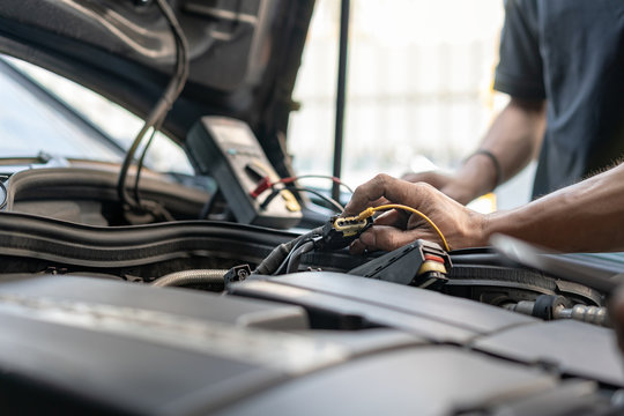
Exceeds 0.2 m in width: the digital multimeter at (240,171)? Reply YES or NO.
NO
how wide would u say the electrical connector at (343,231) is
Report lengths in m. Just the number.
0.03
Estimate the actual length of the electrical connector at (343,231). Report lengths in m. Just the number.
0.06
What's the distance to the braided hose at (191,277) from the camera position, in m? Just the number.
1.07
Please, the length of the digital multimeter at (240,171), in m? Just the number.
0.19
